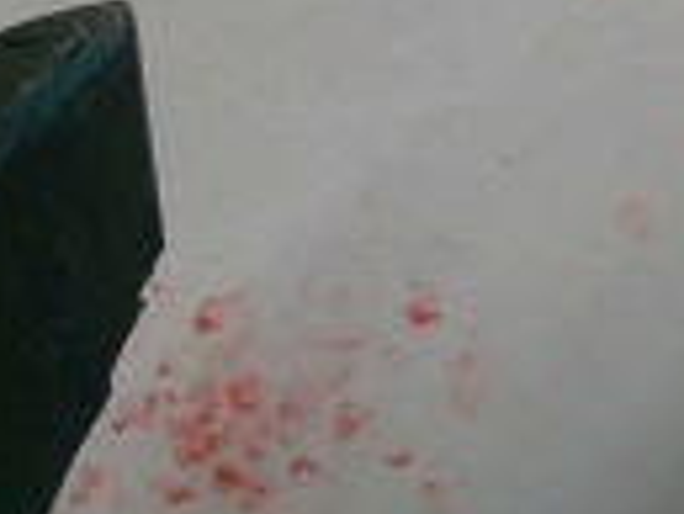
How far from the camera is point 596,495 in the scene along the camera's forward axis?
0.14 m

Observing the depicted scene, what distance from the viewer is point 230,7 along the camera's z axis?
20.6cm

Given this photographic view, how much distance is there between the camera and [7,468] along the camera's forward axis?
3.36 inches

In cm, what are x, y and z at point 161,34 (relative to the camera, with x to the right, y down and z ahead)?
(-3.1, -4.0, 20.7)

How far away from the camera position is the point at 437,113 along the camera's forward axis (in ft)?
0.59

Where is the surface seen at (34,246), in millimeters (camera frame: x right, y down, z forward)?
(-22, -1, 89)

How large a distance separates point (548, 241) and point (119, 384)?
0.07m

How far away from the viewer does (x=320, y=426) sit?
0.16 meters

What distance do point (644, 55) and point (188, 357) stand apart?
0.08 meters

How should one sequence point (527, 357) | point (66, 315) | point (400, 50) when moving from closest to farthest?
point (66, 315) < point (527, 357) < point (400, 50)

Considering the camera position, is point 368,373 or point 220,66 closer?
point 368,373

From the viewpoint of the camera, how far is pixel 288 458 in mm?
159

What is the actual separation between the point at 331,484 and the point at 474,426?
0.02 meters

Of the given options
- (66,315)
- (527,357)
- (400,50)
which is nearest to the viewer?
(66,315)

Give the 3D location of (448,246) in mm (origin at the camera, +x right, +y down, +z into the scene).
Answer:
(16, -2, 168)

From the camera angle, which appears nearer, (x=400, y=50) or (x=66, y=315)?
(x=66, y=315)

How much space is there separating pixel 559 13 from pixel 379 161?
0.04 m

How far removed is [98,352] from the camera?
10.1 cm

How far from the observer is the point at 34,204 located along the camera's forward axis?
89 millimetres

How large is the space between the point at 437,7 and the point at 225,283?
59 millimetres

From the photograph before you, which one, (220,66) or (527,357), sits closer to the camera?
(527,357)

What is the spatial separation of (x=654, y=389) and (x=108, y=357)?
76 millimetres

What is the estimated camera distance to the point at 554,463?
148mm
